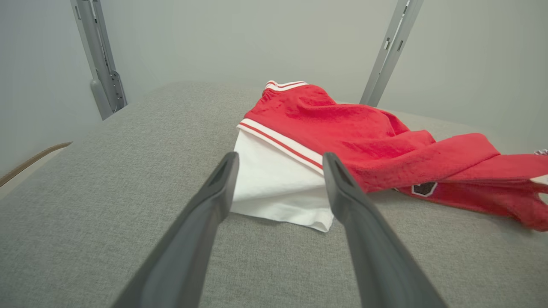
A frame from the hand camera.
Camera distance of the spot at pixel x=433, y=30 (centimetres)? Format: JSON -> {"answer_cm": 66.8}
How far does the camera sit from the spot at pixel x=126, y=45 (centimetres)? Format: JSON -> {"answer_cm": 74.8}
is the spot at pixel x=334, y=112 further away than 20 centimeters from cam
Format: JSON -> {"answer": true}
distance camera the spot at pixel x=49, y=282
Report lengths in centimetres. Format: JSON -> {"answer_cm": 15.3}
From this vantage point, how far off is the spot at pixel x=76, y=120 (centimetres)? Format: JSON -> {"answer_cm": 62.4}
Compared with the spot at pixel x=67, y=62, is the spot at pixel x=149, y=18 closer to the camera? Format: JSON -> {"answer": false}
